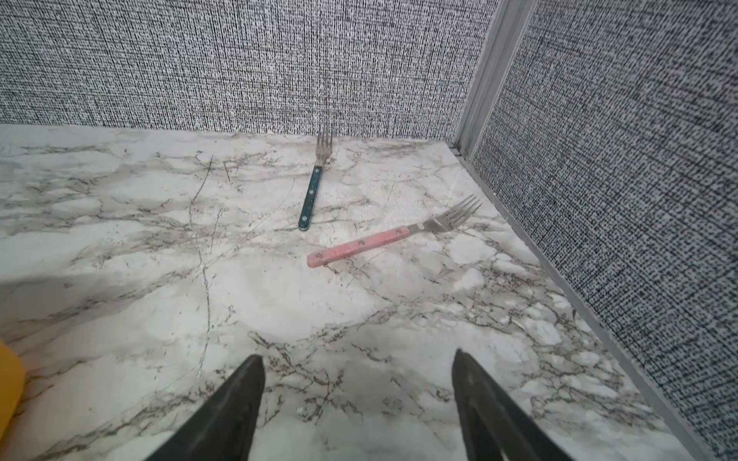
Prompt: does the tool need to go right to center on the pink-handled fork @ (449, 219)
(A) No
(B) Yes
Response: B

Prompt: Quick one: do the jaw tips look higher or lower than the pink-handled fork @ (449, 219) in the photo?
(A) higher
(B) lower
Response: B

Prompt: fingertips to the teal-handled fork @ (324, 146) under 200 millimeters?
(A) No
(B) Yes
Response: A

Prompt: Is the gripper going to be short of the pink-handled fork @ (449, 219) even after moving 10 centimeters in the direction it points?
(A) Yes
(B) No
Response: A

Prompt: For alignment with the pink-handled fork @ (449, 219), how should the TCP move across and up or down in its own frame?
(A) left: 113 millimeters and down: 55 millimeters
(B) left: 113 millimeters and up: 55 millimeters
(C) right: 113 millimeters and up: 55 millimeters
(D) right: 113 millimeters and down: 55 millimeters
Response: D

